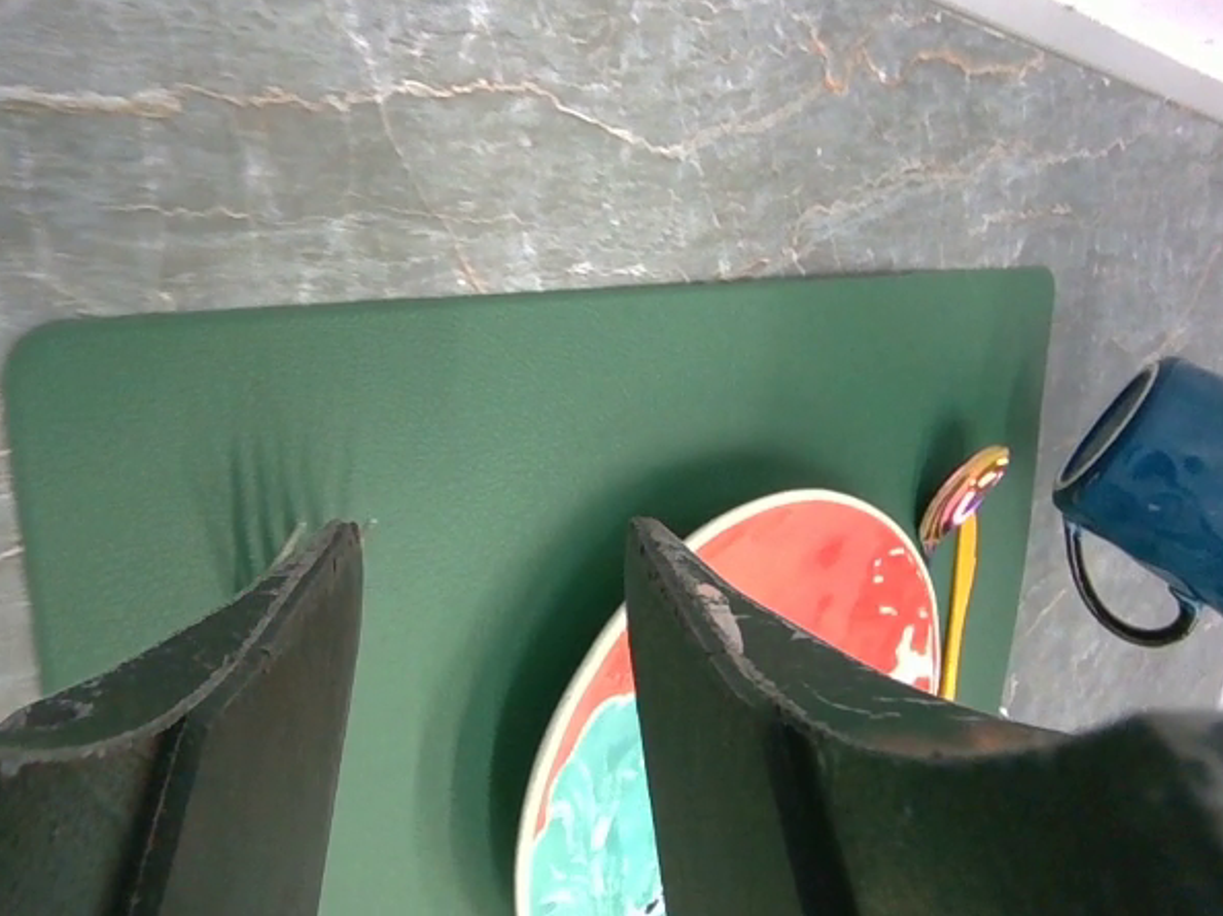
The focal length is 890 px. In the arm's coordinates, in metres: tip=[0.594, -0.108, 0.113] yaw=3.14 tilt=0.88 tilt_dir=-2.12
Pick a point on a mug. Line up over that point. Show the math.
Mug: pixel (1199, 455)
Going straight down, the gripper lands at: (291, 450)
Offset right in the picture ~ 0.351 m
Offset up in the picture ~ -0.028 m
Picture right, in the arm's axes = (cos(yaw), sin(yaw)) = (cos(3.14), sin(3.14)) = (-1.000, 0.002)
Picture up, in the arm's axes = (-sin(yaw), cos(yaw)) = (-0.002, -1.000)
Move = offset right * picture right + offset up * picture up = 0.351 * (-1.000, 0.002) + (-0.028) * (-0.002, -1.000) = (-0.351, 0.029) m
Goal = tip + move = (0.594, -0.108) + (-0.351, 0.029) = (0.243, -0.079) m
Length of the move = sqrt((-0.351)**2 + 0.029**2) = 0.352 m
Lined up before moving (within 0.02 m)? 0.352 >= 0.02, so no
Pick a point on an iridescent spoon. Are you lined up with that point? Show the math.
Iridescent spoon: pixel (958, 499)
Going straight down, the gripper lands at: (291, 450)
Offset right in the picture ~ 0.295 m
Offset up in the picture ~ -0.053 m
Picture right, in the arm's axes = (cos(yaw), sin(yaw)) = (cos(3.14), sin(3.14)) = (-1.000, 0.002)
Picture up, in the arm's axes = (-sin(yaw), cos(yaw)) = (-0.002, -1.000)
Move = offset right * picture right + offset up * picture up = 0.295 * (-1.000, 0.002) + (-0.053) * (-0.002, -1.000) = (-0.295, 0.054) m
Goal = tip + move = (0.594, -0.108) + (-0.295, 0.054) = (0.299, -0.054) m
Length of the move = sqrt((-0.295)**2 + 0.054**2) = 0.300 m
Lined up (within 0.02 m)? 0.300 >= 0.02, so no
